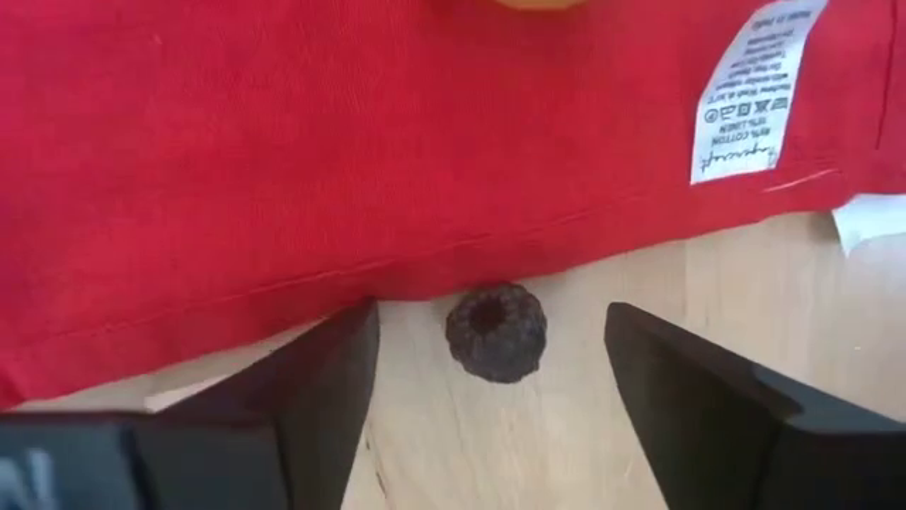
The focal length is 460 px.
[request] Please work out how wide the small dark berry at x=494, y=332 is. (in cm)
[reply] That'd be about 2.3 centimeters.
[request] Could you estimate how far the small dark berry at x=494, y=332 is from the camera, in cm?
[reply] 10.1 centimeters from the camera.
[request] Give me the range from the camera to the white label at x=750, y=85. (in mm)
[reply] Looks like 107 millimeters.
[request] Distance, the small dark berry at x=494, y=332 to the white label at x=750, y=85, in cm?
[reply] It's about 8.4 centimeters.
